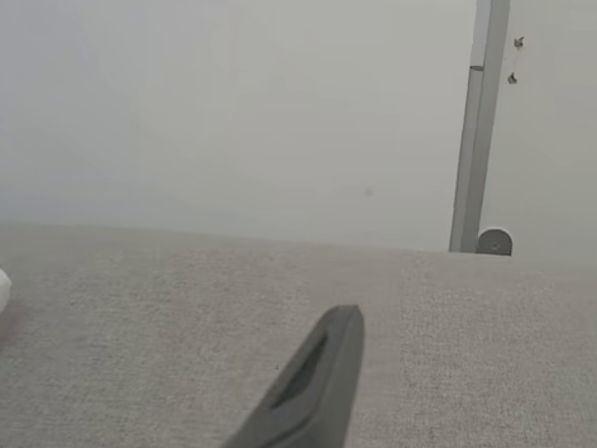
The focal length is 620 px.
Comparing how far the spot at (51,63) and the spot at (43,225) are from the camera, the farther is the spot at (51,63).
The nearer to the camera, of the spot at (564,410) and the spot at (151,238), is the spot at (564,410).
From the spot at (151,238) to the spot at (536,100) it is 0.39 m.
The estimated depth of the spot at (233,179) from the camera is 0.69 m.
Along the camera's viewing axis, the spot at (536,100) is 0.61 m out.
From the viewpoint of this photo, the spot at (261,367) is 0.32 m away.
